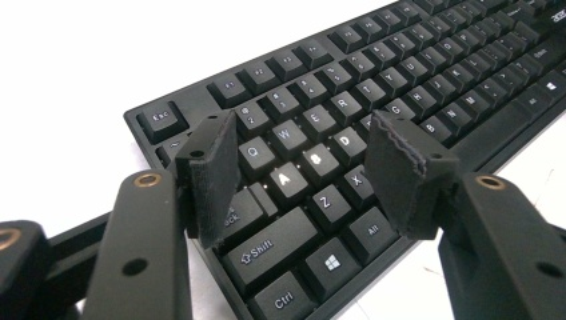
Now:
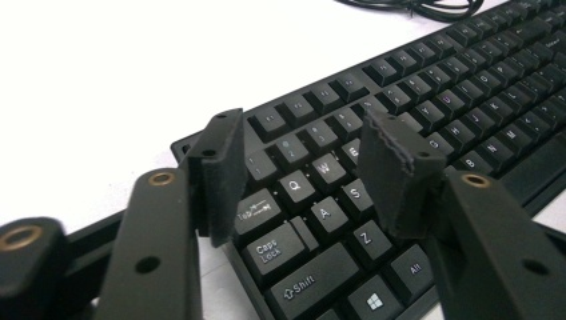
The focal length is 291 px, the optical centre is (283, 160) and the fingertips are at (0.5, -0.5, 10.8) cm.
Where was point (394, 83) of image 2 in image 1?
[359, 50]
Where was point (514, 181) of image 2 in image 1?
[470, 145]
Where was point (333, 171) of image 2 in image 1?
[293, 137]
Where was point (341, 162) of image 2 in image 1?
[302, 129]
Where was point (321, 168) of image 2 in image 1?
[281, 134]
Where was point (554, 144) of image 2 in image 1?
[509, 109]
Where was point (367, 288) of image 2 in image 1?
[325, 250]
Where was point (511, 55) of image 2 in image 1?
[475, 23]
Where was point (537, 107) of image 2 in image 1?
[496, 74]
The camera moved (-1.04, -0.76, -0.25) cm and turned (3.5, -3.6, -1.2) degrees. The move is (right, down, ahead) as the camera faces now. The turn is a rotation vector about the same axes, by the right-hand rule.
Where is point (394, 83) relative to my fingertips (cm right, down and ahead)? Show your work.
Same point in image 1: (359, 50)
Lens distortion: small
Without the rotation = (359, 50) rotated by (-3.5, 3.6, 1.2) degrees = (379, 70)
Disparity in x = 379 - 394 = -15 px
Pixels from centre = 379 - 283 = 96 px
Depth = (focal length * move right - pixels from centre * move ahead) / disparity = (291 * (-1.04) - 96 * (-0.25)) / (-15) = (-302.64 - (-24)) / (-15) = -278.64 / (-15) = 18.6 cm
Right of the camera = (x - centre x) * depth / focal length = (394 - 283) * 18.6 / 291 = 7.1 cm
Down from the camera = (y - centre y) * depth / focal length = (83 - 160) * 18.6 / 291 = -4.9 cm
From the fingertips = (right, down, depth) - fingertips = (7.1, -4.9, 18.6) - (0.5, -0.5, 10.8) = (6.6, -4.4, 7.8) cm
Between the fingers? no
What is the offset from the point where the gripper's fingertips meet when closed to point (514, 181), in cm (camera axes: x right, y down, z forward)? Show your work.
Same point in image 1: (470, 145)
Lens distortion: small
Without the rotation = (470, 145) rotated by (-3.5, 3.6, 1.2) degrees = (497, 167)
Disparity in x = 497 - 514 = -17 px
Pixels from centre = 497 - 283 = 214 px
Depth = (focal length * move right - pixels from centre * move ahead) / disparity = (291 * (-1.04) - 214 * (-0.25)) / (-17) = (-302.64 - (-53.5)) / (-17) = -249.14 / (-17) = 14.7 cm
Right of the camera = (x - centre x) * depth / focal length = (514 - 283) * 14.7 / 291 = 11.7 cm
Down from the camera = (y - centre y) * depth / focal length = (181 - 160) * 14.7 / 291 = 1.1 cm
From the fingertips = (right, down, depth) - fingertips = (11.7, 1.1, 14.7) - (0.5, -0.5, 10.8) = (11.2, 1.6, 3.9) cm
Between the fingers? no
